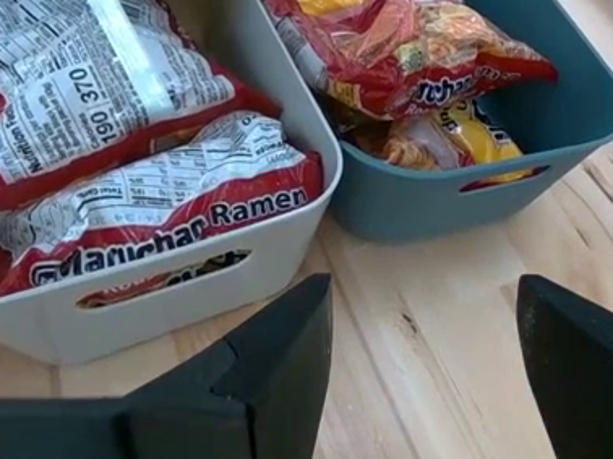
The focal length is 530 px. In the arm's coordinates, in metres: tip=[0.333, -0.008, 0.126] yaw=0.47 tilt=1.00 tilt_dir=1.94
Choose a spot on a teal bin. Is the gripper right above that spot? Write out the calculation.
Teal bin: at (396, 205)
Where the gripper would land: (352, 451)
Gap right in the image ≈ 0.009 m
Gap up in the image ≈ 0.087 m
Image right, in the arm's axes = (cos(yaw), sin(yaw)) = (cos(0.47), sin(0.47)) = (0.892, 0.453)
Image up, in the arm's axes = (-sin(yaw), cos(yaw)) = (-0.453, 0.892)
Move = gap right × image right + gap up × image up = 0.009 × (0.892, 0.453) + 0.087 × (-0.453, 0.892) = (-0.031, 0.082) m
Target = tip + move = (0.333, -0.008) + (-0.031, 0.082) = (0.302, 0.074) m
Distance to move = √((-0.031)² + 0.082²) = 0.088 m
Lined up (within 0.02 m)? 0.088 ≥ 0.02, so no
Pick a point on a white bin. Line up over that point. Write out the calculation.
White bin: at (36, 320)
Where the gripper would land: (352, 451)
Gap right in the image ≈ -0.110 m
Gap up in the image ≈ 0.022 m
Image right, in the arm's axes = (cos(yaw), sin(yaw)) = (cos(0.47), sin(0.47)) = (0.892, 0.453)
Image up, in the arm's axes = (-sin(yaw), cos(yaw)) = (-0.453, 0.892)
Move = gap right × image right + gap up × image up = -0.110 × (0.892, 0.453) + 0.022 × (-0.453, 0.892) = (-0.108, -0.030) m
Target = tip + move = (0.333, -0.008) + (-0.108, -0.030) = (0.225, -0.038) m
Distance to move = √((-0.108)² + (-0.030)²) = 0.112 m
Lined up before the move (within 0.02 m)? 0.112 ≥ 0.02, so no
